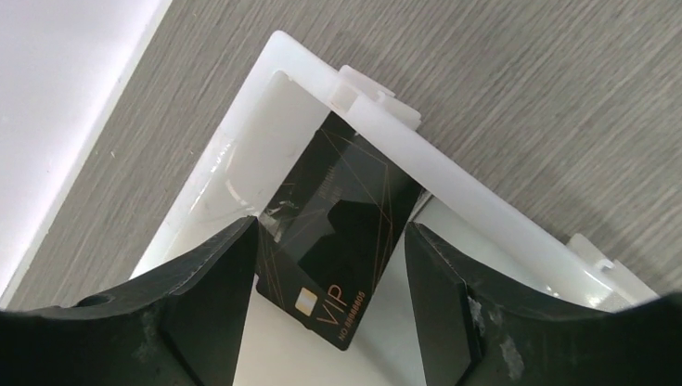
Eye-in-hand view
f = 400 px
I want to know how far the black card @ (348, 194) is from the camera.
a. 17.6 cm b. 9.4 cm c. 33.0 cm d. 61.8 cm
a.

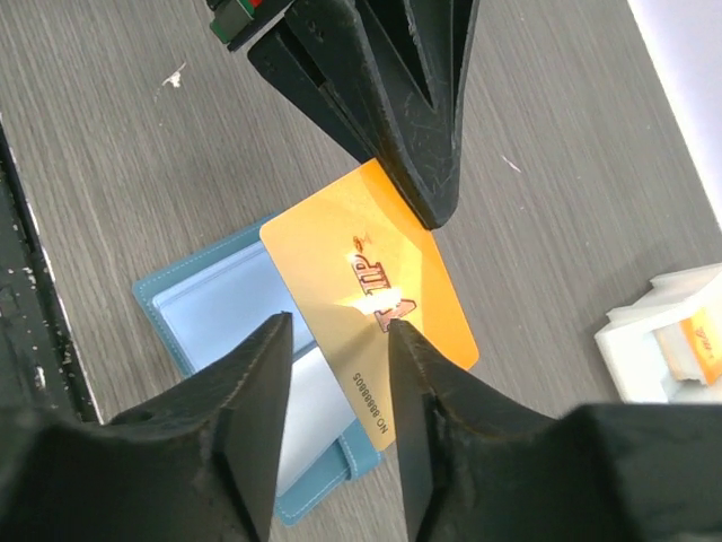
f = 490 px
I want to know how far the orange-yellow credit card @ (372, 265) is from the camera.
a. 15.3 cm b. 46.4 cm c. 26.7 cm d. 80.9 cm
a.

